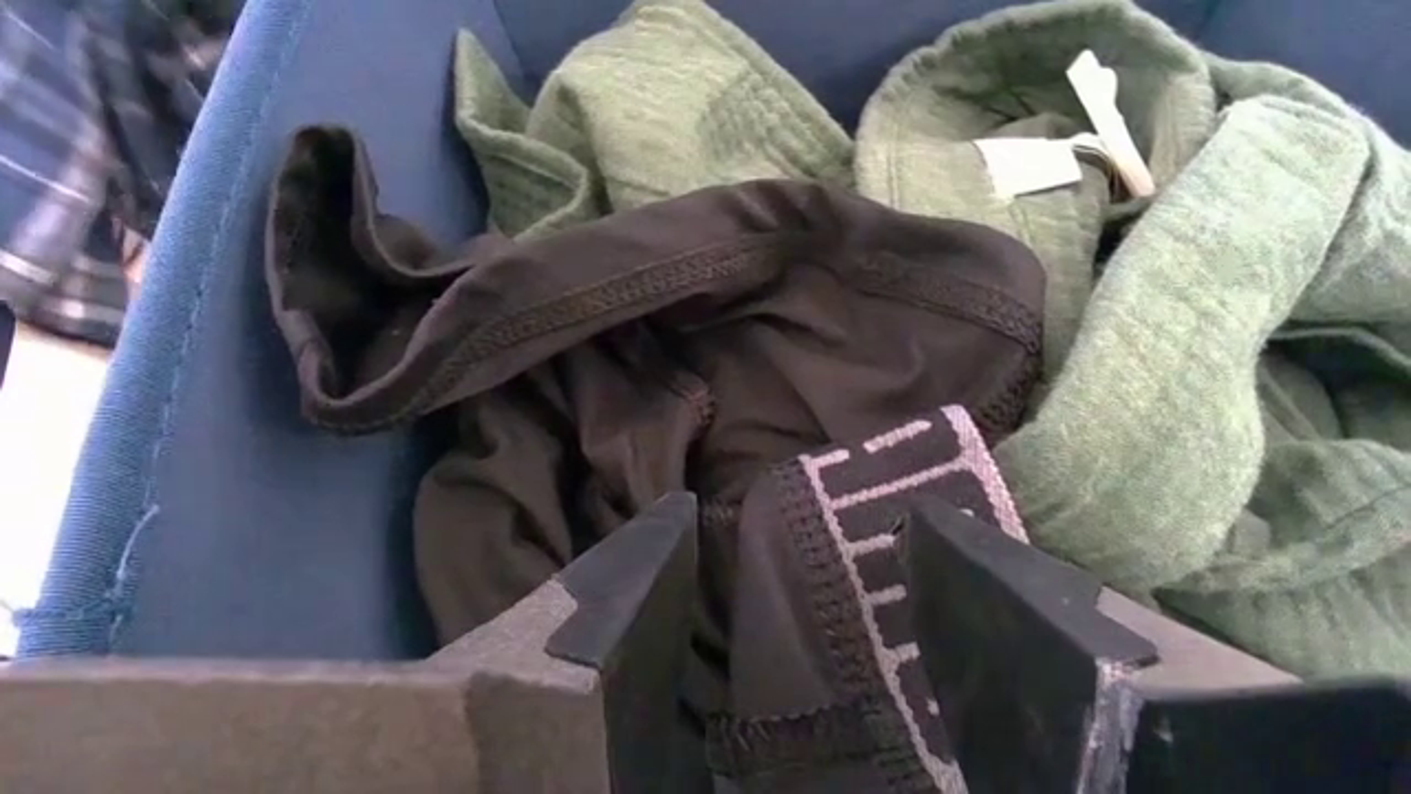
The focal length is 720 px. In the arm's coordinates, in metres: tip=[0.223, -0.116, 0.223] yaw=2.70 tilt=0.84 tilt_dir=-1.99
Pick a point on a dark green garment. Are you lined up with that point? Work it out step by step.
Dark green garment: at (1191, 309)
Spot straight below the gripper: (774, 546)
Offset right in the image: about 0.076 m
Offset up in the image: about 0.038 m
Image right, in the arm's axes = (cos(yaw), sin(yaw)) = (cos(2.70), sin(2.70)) = (-0.904, 0.427)
Image up, in the arm's axes = (-sin(yaw), cos(yaw)) = (-0.427, -0.904)
Move = offset right * image right + offset up * image up = 0.076 * (-0.904, 0.427) + 0.038 * (-0.427, -0.904) = (-0.085, -0.002) m
Goal = tip + move = (0.223, -0.116) + (-0.085, -0.002) = (0.138, -0.118) m
Distance to move = sqrt((-0.085)^2 + (-0.002)^2) = 0.085 m
Lined up (within 0.02 m)? 0.085 >= 0.02, so no
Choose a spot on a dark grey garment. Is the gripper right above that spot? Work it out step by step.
Dark grey garment: at (662, 353)
Spot straight below the gripper: (774, 546)
Offset right in the image: about -0.020 m
Offset up in the image: about 0.046 m
Image right, in the arm's axes = (cos(yaw), sin(yaw)) = (cos(2.70), sin(2.70)) = (-0.904, 0.427)
Image up, in the arm's axes = (-sin(yaw), cos(yaw)) = (-0.427, -0.904)
Move = offset right * image right + offset up * image up = -0.020 * (-0.904, 0.427) + 0.046 * (-0.427, -0.904) = (-0.002, -0.050) m
Goal = tip + move = (0.223, -0.116) + (-0.002, -0.050) = (0.221, -0.166) m
Distance to move = sqrt((-0.002)^2 + (-0.050)^2) = 0.050 m
Lined up (within 0.02 m)? 0.050 >= 0.02, so no
